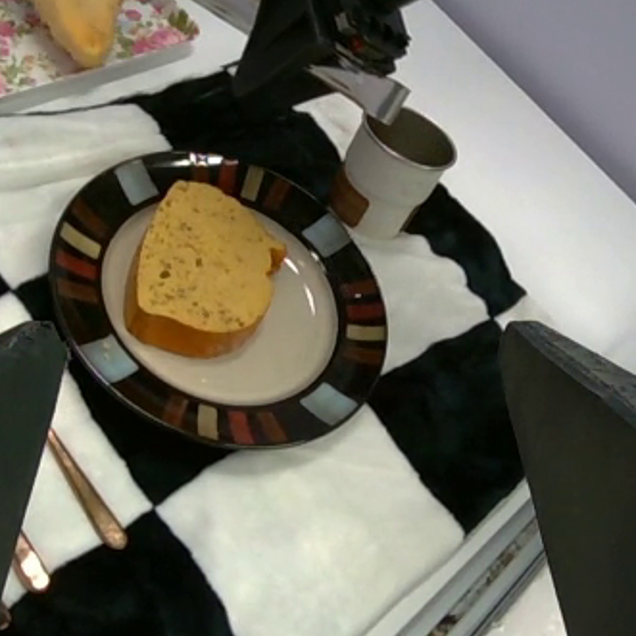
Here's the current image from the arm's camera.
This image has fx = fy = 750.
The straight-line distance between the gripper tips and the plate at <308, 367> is 33.3 centimetres.
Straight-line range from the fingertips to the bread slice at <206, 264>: 32.1 centimetres.
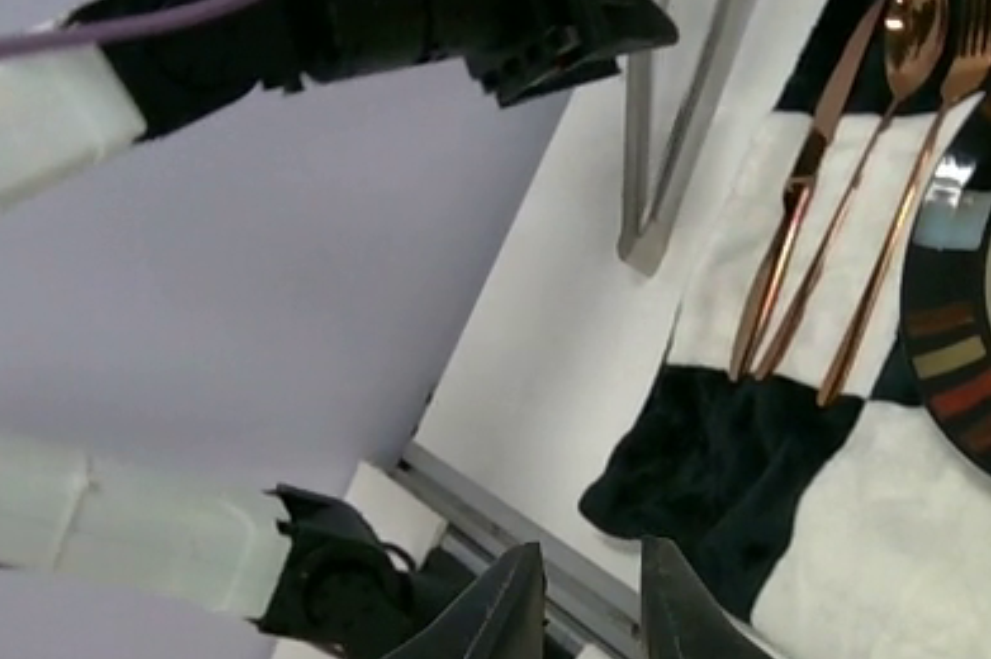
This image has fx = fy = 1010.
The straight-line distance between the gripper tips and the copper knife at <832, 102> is 43.0 centimetres.
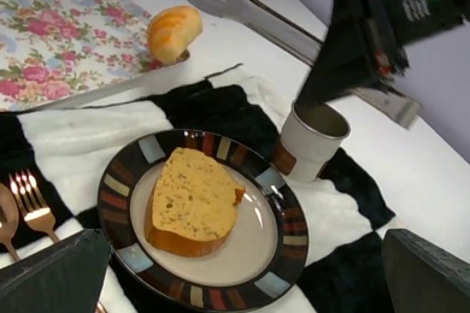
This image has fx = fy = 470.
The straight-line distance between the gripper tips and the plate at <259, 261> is 33.8 centimetres.
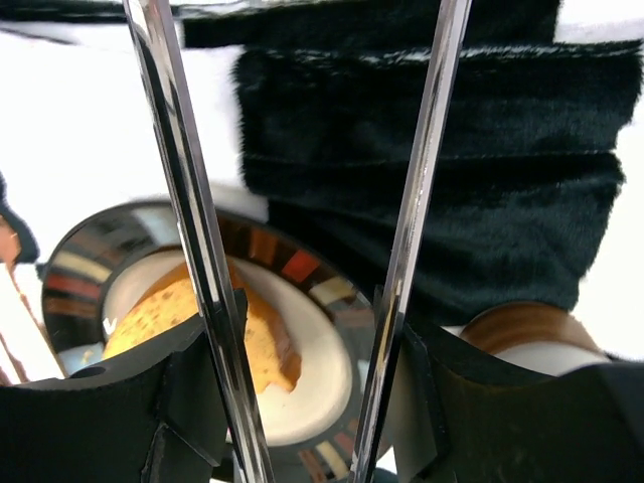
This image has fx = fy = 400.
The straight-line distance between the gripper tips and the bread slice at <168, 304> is 8.8 centimetres.
